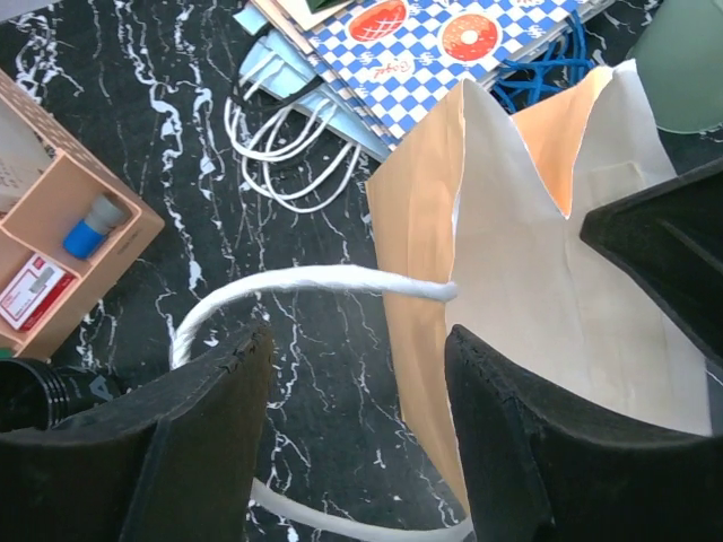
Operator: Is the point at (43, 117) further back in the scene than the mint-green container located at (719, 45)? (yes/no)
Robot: Yes.
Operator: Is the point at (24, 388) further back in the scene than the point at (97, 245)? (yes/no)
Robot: No.
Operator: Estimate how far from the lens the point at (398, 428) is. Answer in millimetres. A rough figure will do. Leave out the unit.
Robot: 424
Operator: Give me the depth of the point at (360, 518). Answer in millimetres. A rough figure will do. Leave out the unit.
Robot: 416
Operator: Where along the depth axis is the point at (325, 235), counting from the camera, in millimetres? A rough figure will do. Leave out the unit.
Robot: 462
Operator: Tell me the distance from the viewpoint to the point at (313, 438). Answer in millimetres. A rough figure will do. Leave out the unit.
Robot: 433
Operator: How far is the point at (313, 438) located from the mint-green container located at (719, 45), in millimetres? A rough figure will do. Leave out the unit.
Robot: 430
